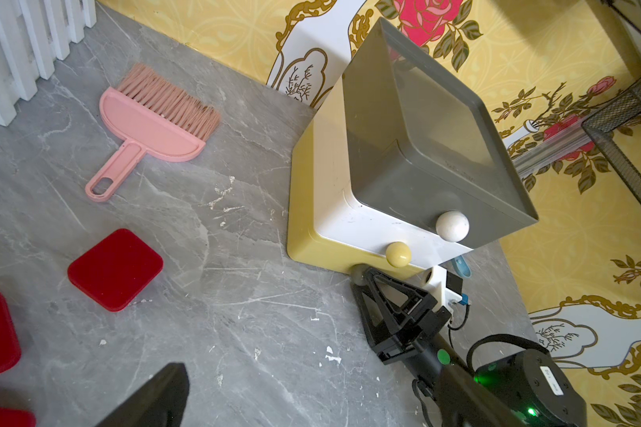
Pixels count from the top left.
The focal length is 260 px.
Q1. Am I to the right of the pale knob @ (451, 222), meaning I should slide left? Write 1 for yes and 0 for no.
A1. 0

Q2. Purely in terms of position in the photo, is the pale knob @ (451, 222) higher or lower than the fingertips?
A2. higher

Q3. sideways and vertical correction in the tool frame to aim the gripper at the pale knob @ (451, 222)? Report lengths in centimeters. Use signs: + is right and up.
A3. (13.7, -2.1)

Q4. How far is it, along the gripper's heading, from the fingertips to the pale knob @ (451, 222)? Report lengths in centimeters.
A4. 16.6

